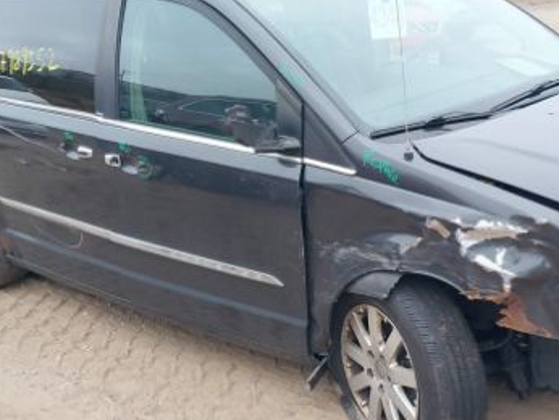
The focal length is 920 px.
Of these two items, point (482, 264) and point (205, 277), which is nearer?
point (482, 264)

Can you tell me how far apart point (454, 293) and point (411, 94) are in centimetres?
84

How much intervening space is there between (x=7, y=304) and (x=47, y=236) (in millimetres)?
814

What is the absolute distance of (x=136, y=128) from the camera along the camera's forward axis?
4.01 meters

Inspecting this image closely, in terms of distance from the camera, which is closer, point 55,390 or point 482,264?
point 482,264

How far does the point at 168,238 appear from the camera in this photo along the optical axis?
3.99 metres

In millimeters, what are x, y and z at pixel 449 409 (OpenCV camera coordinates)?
(580, 680, 3100)

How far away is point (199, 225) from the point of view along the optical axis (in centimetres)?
382

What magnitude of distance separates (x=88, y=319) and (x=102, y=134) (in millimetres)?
1309

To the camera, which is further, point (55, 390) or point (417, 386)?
point (55, 390)

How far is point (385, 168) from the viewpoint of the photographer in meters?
3.15

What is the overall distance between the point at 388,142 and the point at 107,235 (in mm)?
1626

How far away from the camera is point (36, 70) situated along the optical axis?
4.59 m

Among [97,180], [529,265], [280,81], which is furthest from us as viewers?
[97,180]

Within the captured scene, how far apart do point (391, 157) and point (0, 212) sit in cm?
267

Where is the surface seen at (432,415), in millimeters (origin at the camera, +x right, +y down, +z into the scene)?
(529, 714, 3160)

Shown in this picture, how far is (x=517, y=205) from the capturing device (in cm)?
287

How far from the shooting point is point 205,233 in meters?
3.81

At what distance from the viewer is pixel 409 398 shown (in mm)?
3308

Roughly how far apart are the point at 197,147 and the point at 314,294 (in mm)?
783

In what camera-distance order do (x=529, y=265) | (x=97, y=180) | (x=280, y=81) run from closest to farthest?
(x=529, y=265) → (x=280, y=81) → (x=97, y=180)

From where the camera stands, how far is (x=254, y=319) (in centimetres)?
376

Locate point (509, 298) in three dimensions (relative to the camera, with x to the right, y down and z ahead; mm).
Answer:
(731, 280, 2874)
